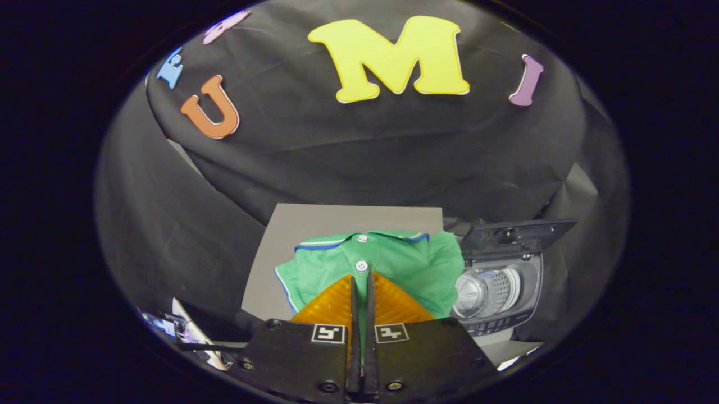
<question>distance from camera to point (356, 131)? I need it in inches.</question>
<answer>21.4 inches.</answer>
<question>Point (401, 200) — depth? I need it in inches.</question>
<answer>37.5 inches.</answer>
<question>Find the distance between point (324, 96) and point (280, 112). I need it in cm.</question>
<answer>16.1 centimetres.</answer>
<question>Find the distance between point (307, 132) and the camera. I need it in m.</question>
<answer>0.548 metres.</answer>
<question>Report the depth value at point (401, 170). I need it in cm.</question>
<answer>72.1 centimetres.</answer>
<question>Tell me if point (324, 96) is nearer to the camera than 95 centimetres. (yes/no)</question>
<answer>Yes.</answer>
